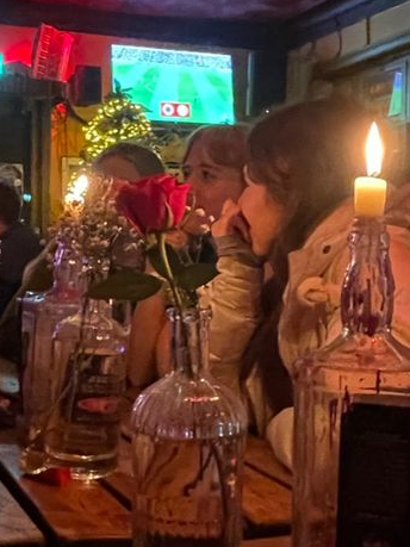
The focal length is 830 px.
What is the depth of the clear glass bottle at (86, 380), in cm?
97.3
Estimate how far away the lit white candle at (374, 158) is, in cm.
62.7
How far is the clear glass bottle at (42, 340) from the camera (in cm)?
101.7
